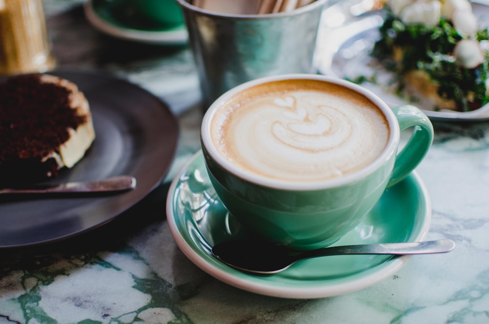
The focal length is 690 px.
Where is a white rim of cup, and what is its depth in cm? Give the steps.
Position in the image: (299, 184)
Endpoints: (200, 137), (398, 138)
Apparent size = √((398 − 200)² + (138 − 137)²) = 198 px
Physical size ≈ 10.0 cm
Distance from the camera = focal length × physical size / apparent size = 690 × 10.0 / 198 = 34.8 cm
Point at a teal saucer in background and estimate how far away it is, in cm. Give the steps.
Position in the image: (303, 275)
Endpoints: (170, 230), (423, 238)
Apparent size = √((423 − 170)² + (238 − 230)²) = 253 px
Physical size ≈ 13.5 cm
Distance from the camera = focal length × physical size / apparent size = 690 × 13.5 / 253 = 36.8 cm
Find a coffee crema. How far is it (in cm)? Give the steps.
Position in the image: (300, 130)
Endpoints: (210, 127), (389, 132)
Apparent size = √((389 − 210)² + (132 − 127)²) = 179 px
Physical size ≈ 9.7 cm
Distance from the camera = focal length × physical size / apparent size = 690 × 9.7 / 179 = 37.4 cm
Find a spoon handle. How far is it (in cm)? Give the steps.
Position in the image: (385, 249)
Endpoints: (298, 255), (454, 246)
Apparent size = √((454 − 298)² + (255 − 246)²) = 156 px
Physical size ≈ 7.7 cm
Distance from the camera = focal length × physical size / apparent size = 690 × 7.7 / 156 = 34.1 cm
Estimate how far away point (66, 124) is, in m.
0.46
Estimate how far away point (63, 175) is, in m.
0.44
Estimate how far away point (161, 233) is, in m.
0.41
